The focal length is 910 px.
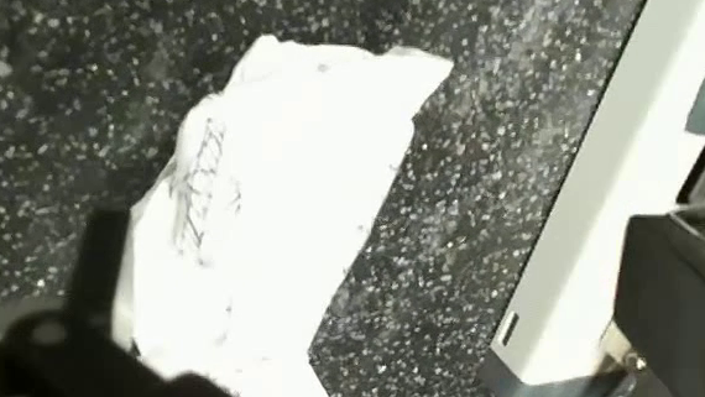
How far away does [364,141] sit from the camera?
0.256 metres

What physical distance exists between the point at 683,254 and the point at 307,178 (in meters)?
0.115

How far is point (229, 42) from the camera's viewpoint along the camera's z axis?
0.225 metres

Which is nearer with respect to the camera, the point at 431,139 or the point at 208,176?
the point at 208,176

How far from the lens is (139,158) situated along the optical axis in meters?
0.231

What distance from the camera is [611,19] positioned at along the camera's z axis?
29.3cm

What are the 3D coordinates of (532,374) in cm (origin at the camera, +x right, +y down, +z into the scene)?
(6.6, 6.5, 36.4)

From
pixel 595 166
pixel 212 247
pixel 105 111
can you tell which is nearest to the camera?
pixel 105 111

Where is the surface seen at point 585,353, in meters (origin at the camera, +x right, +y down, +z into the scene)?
(0.085, 0.057, 0.364)

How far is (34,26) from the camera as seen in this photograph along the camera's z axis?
7.69 inches

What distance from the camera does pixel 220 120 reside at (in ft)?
0.748

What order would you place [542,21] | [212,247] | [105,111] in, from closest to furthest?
[105,111] < [212,247] < [542,21]

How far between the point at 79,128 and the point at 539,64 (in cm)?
14.5

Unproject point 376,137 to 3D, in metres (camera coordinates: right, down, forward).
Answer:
(0.006, -0.017, 0.259)

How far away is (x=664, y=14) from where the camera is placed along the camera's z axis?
293 millimetres

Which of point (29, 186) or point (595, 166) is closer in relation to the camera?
point (29, 186)

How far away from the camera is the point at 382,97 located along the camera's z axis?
9.96 inches

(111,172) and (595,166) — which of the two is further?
(595,166)

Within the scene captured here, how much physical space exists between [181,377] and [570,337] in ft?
0.901

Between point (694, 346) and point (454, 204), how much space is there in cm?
16.0

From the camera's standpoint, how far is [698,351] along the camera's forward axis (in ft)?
0.487

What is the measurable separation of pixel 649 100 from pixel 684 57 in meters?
0.017

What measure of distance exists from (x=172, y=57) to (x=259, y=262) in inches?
2.53
